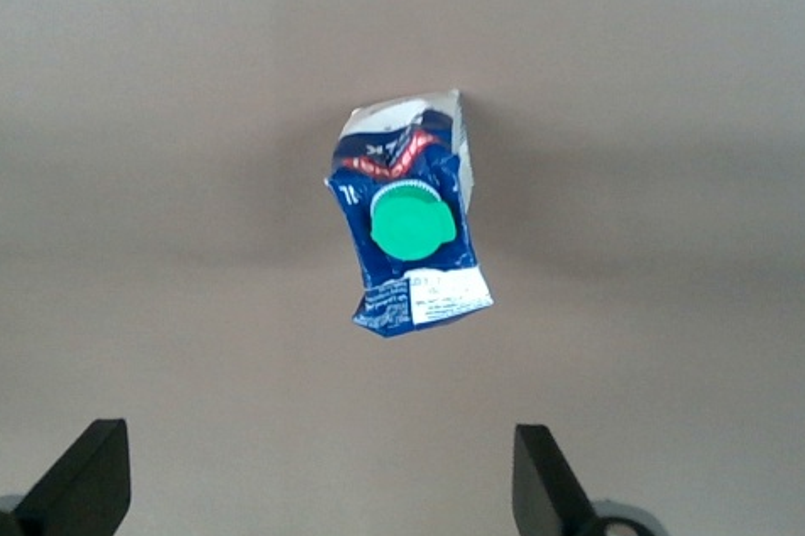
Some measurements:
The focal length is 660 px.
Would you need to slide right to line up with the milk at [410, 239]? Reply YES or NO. YES
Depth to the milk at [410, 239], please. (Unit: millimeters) 268 millimetres
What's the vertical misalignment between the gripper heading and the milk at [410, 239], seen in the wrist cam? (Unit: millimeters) up 32 millimetres
